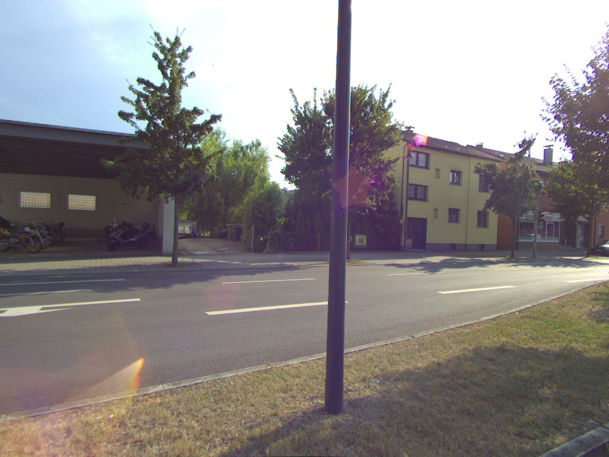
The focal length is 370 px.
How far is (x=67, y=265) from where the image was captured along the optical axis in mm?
12558

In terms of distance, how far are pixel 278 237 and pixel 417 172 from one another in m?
11.4

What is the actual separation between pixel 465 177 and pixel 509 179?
6.03 meters

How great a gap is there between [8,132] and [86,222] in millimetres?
19786

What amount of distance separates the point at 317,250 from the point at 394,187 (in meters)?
7.93

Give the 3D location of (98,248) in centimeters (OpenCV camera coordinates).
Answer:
(-965, 92, 1765)

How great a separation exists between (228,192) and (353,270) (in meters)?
16.8

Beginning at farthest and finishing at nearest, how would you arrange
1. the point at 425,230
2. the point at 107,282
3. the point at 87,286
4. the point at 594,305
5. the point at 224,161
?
the point at 224,161, the point at 425,230, the point at 107,282, the point at 87,286, the point at 594,305

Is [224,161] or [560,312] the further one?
[224,161]

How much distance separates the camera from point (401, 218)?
25.3 meters

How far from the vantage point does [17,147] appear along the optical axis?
700 inches

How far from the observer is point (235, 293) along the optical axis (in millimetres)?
8364

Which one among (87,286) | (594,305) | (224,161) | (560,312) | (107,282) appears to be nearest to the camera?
(560,312)

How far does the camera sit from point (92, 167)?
1035 inches

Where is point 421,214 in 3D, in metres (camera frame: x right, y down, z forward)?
(8.26, -0.94, 26.46)

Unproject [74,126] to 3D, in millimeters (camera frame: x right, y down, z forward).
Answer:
(-9397, -4010, 15420)

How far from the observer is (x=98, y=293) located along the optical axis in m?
8.02

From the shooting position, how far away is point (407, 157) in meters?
25.9

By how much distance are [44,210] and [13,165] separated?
4.99 meters

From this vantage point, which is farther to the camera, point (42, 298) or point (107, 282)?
point (107, 282)

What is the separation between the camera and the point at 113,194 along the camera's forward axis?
1314 inches

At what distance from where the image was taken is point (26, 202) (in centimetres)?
3082

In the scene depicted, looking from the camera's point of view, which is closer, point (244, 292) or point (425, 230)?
point (244, 292)
